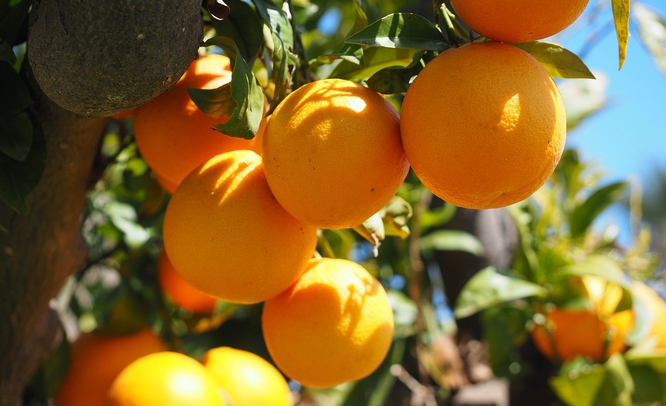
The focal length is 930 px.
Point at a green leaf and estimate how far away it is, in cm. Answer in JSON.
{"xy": [401, 34], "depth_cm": 43.9}
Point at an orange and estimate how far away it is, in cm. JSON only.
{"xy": [482, 125], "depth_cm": 41.4}
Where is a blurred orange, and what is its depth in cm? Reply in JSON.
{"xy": [184, 125], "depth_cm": 50.1}
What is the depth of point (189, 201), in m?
0.473
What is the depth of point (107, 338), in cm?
71.9
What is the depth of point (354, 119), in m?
0.436
